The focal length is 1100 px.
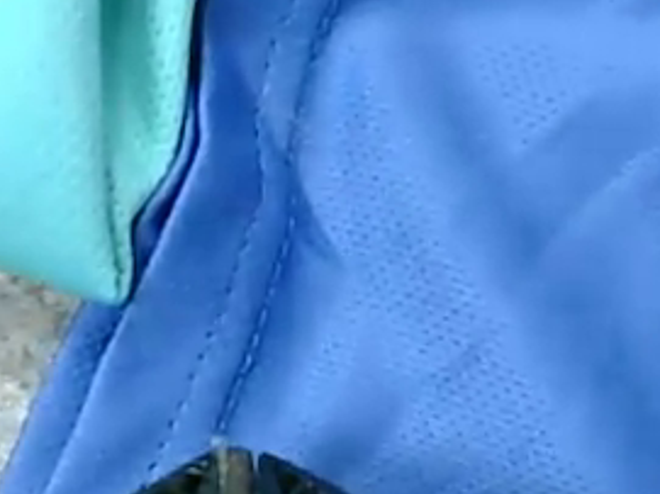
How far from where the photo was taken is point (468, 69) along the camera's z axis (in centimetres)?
14.1

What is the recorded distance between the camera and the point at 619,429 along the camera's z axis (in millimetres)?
133

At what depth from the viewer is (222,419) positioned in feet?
0.440

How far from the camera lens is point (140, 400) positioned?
0.133 m

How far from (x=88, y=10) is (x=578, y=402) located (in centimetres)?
7.2

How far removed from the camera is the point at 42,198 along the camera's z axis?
0.117 meters

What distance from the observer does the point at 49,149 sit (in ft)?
0.377

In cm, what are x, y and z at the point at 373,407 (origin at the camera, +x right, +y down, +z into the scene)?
(0.5, 2.0, 13.4)

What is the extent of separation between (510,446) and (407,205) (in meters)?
0.032

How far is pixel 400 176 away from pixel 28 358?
2.08 inches

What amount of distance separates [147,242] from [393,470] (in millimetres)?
41

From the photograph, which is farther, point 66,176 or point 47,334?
point 47,334

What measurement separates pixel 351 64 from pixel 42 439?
0.061 metres

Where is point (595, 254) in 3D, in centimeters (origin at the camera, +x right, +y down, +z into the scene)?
(3.3, 0.1, 13.8)

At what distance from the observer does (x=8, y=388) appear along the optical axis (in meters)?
0.140

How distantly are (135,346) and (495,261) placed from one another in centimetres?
4.5

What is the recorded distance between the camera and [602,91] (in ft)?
0.464

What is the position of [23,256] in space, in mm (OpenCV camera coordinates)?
(-34, 1, 122)

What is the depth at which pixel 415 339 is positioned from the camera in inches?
5.34
